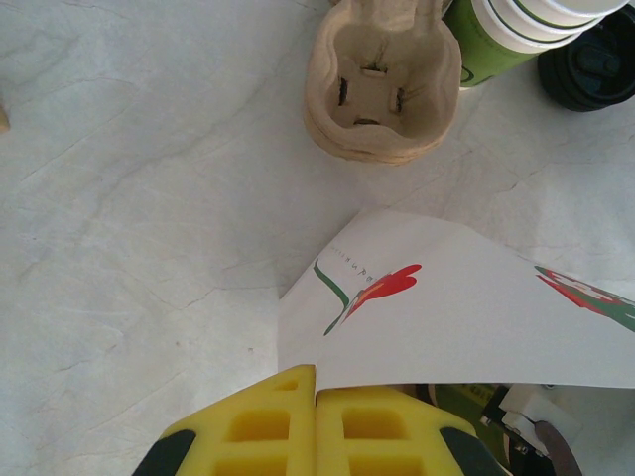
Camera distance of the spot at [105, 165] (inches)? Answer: Roughly 12.5in
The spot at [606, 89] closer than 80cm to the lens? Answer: Yep
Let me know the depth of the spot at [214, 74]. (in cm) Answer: Roughly 33.0cm
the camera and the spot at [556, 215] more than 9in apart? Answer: Yep
